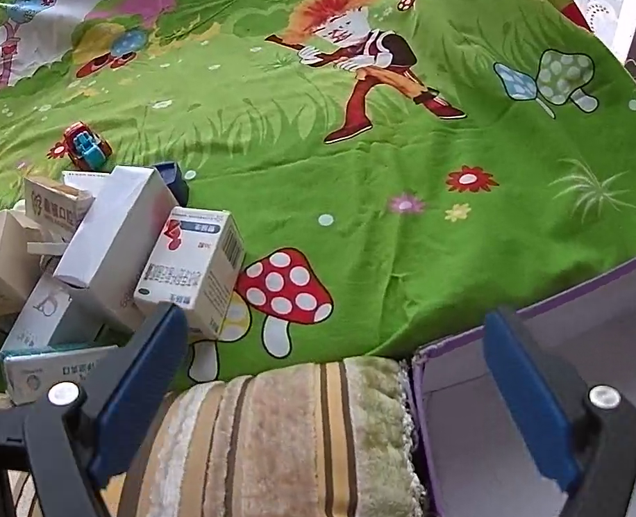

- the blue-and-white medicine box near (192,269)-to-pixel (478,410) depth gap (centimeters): 4.9
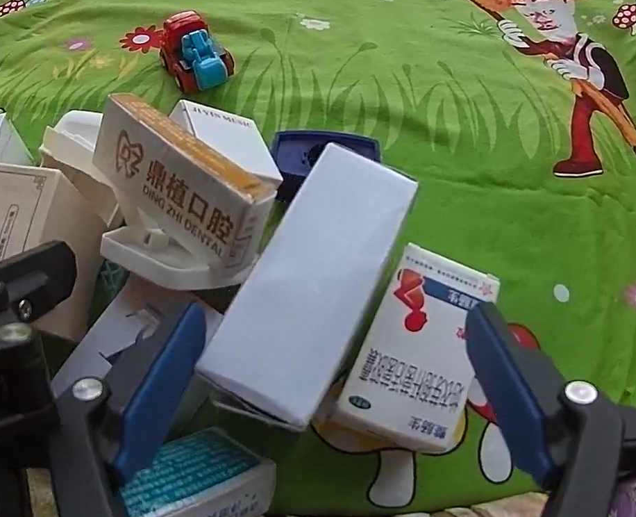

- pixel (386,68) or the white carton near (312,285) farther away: pixel (386,68)
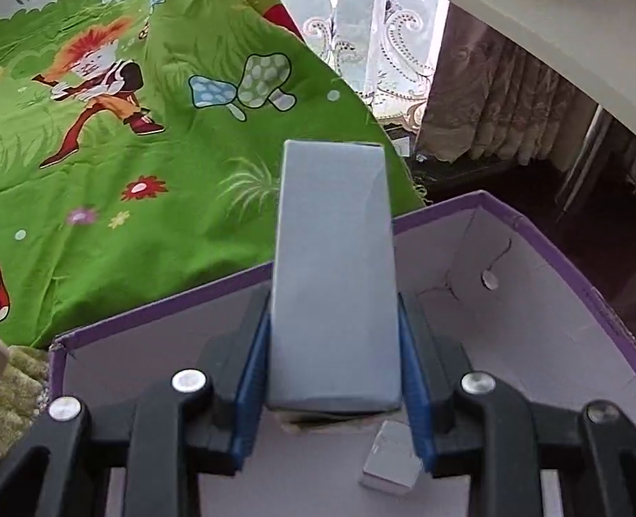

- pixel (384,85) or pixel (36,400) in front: pixel (36,400)
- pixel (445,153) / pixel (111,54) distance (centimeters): 83.9
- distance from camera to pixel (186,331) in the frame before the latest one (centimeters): 10.3
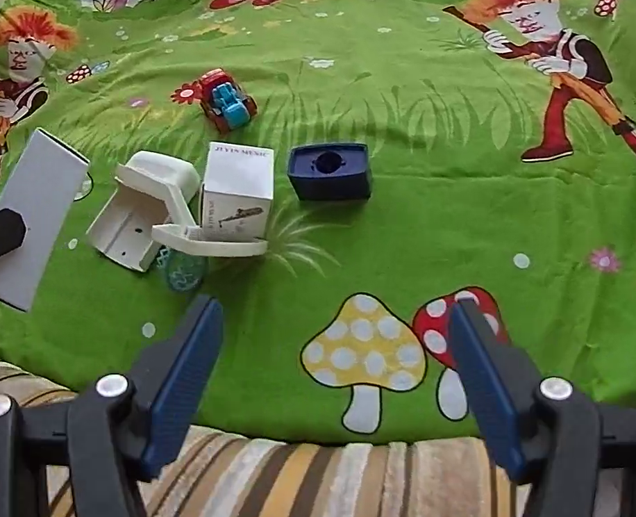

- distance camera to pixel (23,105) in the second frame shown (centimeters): 22.7
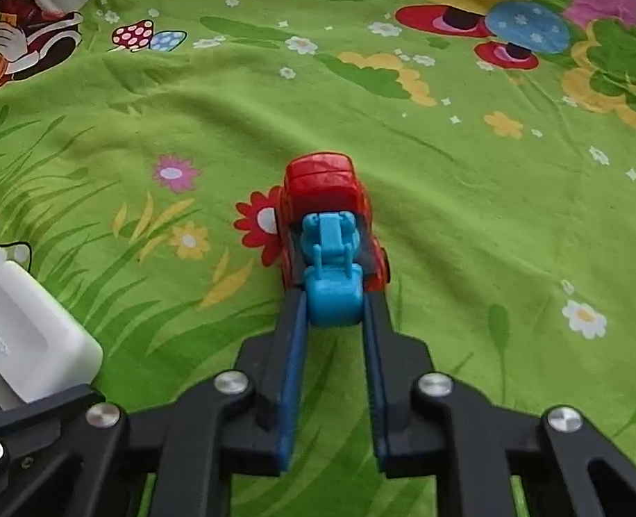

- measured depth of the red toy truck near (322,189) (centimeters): 13.5
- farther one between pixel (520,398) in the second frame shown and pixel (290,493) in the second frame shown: pixel (290,493) in the second frame shown
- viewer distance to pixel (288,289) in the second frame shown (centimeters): 12.1
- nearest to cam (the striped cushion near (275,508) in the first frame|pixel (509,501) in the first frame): striped cushion near (275,508) in the first frame
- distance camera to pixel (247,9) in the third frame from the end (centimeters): 32.3
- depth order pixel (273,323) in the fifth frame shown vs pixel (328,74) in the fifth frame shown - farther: pixel (328,74) in the fifth frame shown
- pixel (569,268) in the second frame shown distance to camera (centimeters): 19.7
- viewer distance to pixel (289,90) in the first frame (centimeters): 37.7
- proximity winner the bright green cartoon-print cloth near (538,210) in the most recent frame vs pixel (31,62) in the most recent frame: bright green cartoon-print cloth near (538,210) in the most recent frame
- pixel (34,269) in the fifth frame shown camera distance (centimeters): 16.1
